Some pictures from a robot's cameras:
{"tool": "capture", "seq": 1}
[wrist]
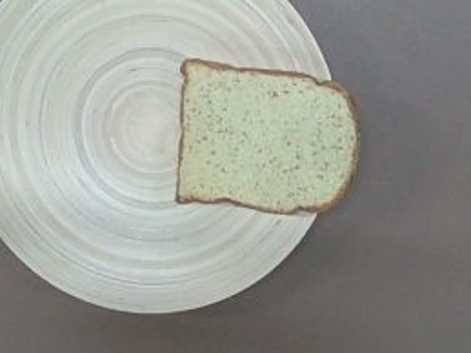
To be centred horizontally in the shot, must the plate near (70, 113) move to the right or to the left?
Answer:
right
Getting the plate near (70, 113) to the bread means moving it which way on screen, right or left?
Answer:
right
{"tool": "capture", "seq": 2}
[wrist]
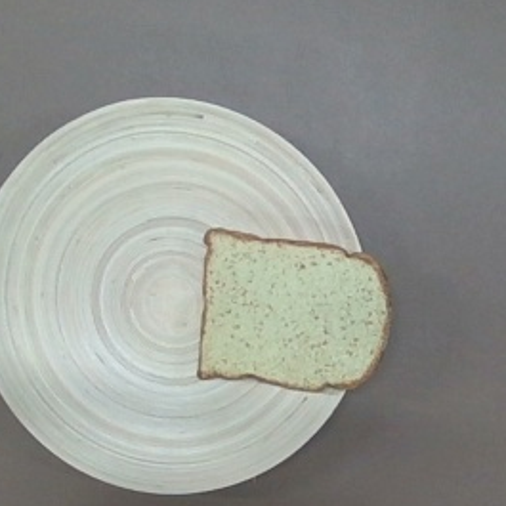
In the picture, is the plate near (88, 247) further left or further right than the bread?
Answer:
left
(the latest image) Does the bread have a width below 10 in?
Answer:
yes
